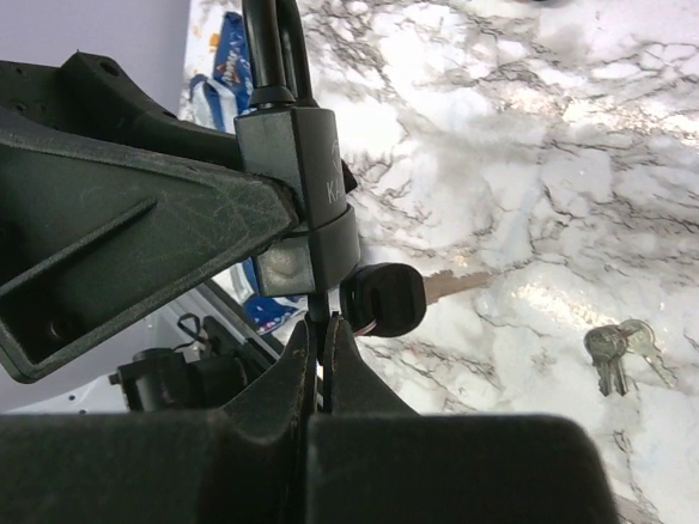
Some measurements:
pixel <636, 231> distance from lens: 25.9cm
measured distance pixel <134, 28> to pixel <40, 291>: 58.6cm
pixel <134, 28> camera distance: 59.1cm
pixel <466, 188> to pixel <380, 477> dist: 32.1cm
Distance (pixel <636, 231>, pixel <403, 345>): 19.3cm
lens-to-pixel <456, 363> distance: 35.3cm
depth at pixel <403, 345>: 38.9cm
